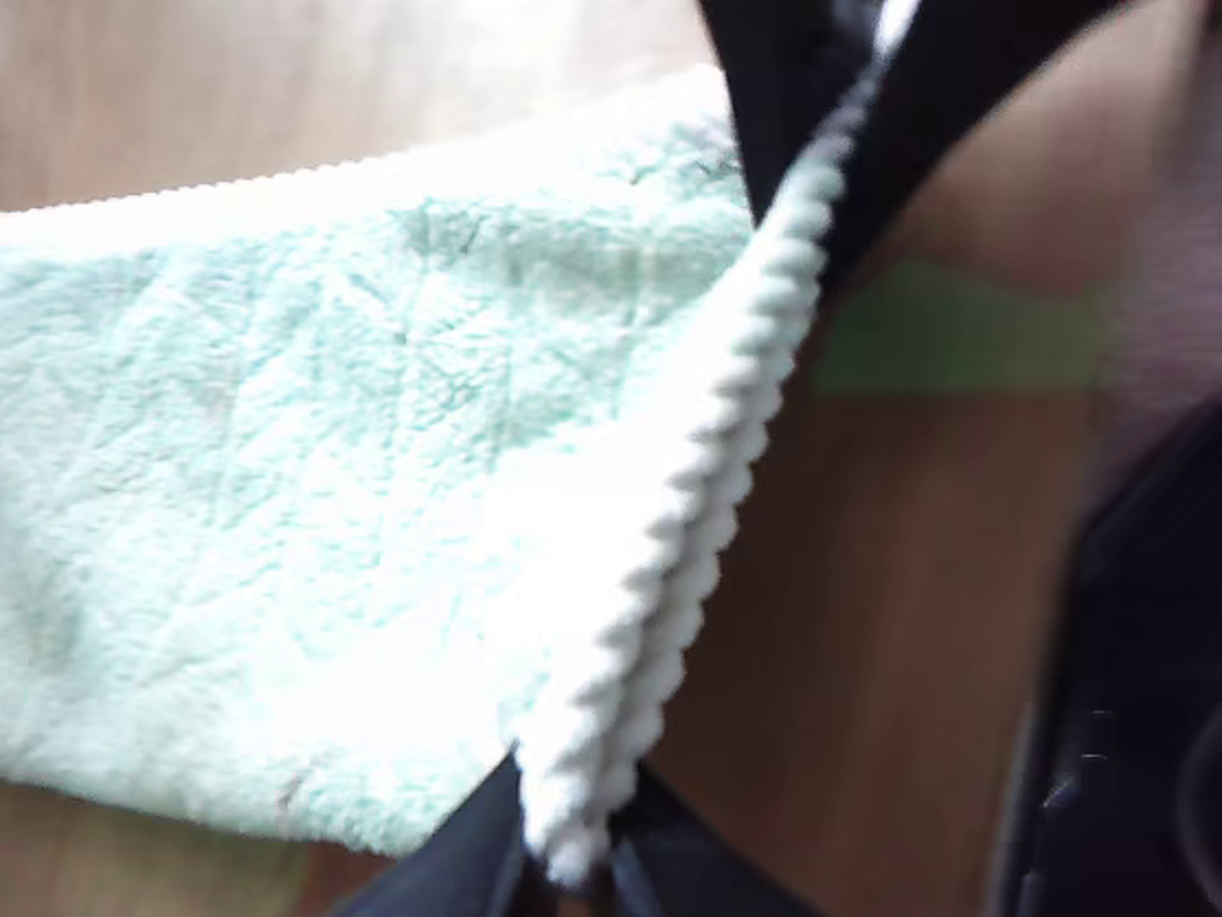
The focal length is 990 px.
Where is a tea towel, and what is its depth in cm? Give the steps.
Position in the image: (233, 527)
Endpoints: (228, 831), (364, 160)
Apparent span = √((364 − 228)² + (831 − 160)²) = 685 px
Actual span ≈ 13.7 cm
Depth = focal length × actual span / apparent span = 990 × 13.7 / 685 = 19.8 cm
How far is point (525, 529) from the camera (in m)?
0.170
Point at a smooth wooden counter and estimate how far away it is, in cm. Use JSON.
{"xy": [216, 88], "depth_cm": 24.8}
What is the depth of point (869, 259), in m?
0.157
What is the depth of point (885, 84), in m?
0.111
